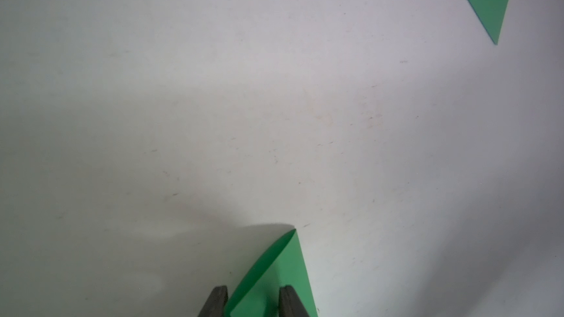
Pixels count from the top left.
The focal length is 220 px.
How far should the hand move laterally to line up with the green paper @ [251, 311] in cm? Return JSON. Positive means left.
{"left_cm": 0.2}

